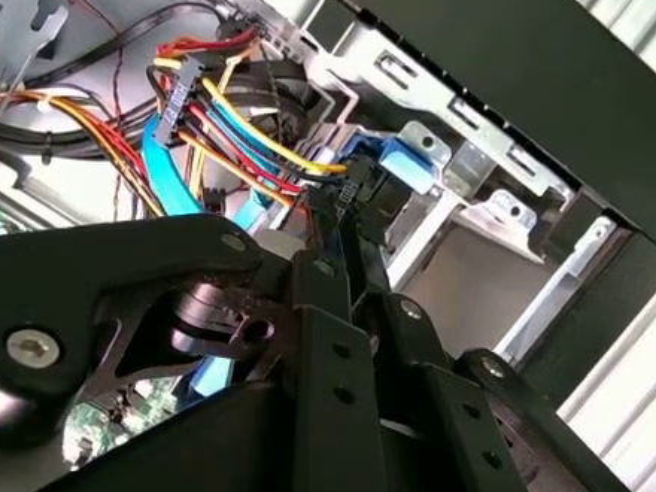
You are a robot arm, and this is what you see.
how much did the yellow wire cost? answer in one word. unknown
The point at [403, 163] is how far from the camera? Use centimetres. The point at [403, 163] sits about 18 centimetres away.
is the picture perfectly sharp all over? no, it looks a bit soft and grainy, with fine details blurred.
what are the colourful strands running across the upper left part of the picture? they're electrical wires and cables.
